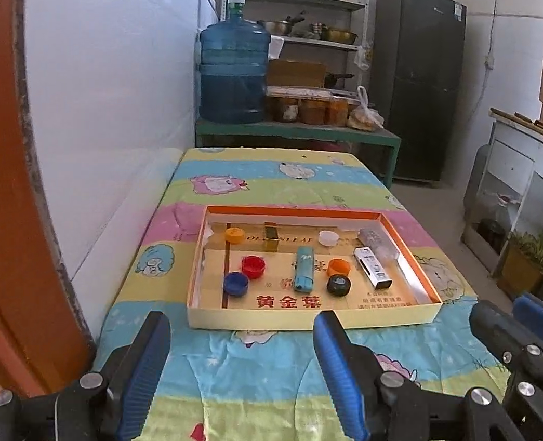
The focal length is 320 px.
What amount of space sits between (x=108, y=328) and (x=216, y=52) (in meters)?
1.030

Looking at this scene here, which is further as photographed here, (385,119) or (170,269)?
(385,119)

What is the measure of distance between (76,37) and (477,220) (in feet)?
6.090

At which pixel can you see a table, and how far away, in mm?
[227, 391], 260 mm

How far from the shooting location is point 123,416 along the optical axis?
63 mm

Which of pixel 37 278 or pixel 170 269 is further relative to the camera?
pixel 170 269

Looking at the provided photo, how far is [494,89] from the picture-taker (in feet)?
5.712

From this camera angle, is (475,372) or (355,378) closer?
(355,378)

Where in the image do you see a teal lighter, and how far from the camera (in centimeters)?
[303,269], 40.6 centimeters

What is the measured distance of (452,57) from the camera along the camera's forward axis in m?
1.809

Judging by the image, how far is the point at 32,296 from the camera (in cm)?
19.3

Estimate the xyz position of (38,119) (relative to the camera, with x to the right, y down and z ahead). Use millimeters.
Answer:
(-176, -81, 188)

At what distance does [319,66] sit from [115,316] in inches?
48.19

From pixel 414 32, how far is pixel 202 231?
6.995 ft

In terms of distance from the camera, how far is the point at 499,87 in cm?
168.7

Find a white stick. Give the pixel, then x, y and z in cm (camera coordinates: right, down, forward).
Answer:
[373,268], at (14.3, 6.5, 42.5)

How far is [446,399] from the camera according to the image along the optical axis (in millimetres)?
70

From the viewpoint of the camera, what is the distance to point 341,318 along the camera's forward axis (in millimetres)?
330

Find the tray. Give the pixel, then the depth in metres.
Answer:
(414,317), 0.345 metres

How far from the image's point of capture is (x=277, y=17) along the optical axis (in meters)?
2.070

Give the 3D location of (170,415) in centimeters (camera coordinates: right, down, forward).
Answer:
(-8.5, 16.9, 22.9)
